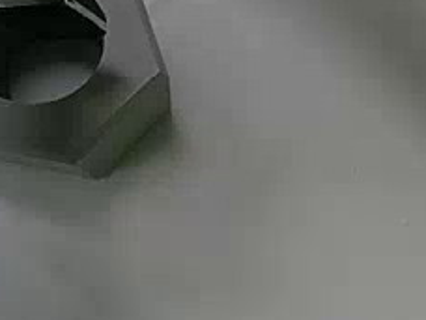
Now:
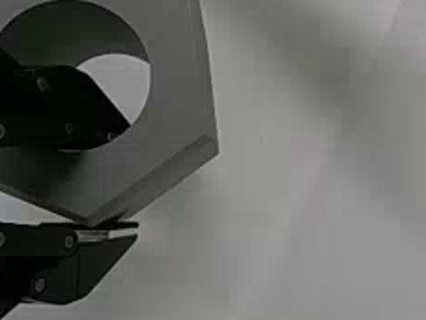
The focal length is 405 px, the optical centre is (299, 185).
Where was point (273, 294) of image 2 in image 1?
out of view
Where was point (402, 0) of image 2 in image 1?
out of view
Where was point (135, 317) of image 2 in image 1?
out of view
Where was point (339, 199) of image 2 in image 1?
out of view
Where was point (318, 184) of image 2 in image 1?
out of view
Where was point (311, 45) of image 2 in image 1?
out of view
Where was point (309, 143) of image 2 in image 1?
out of view
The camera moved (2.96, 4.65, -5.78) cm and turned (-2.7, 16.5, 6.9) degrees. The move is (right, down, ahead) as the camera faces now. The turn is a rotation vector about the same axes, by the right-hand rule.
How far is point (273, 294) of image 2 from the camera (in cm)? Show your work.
Same point in image 1: out of view, so can't triangulate
Depth by eye ≈ 30.8 cm
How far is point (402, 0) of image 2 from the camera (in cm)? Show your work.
Same point in image 1: out of view, so can't triangulate
Depth by eye ≈ 42.1 cm
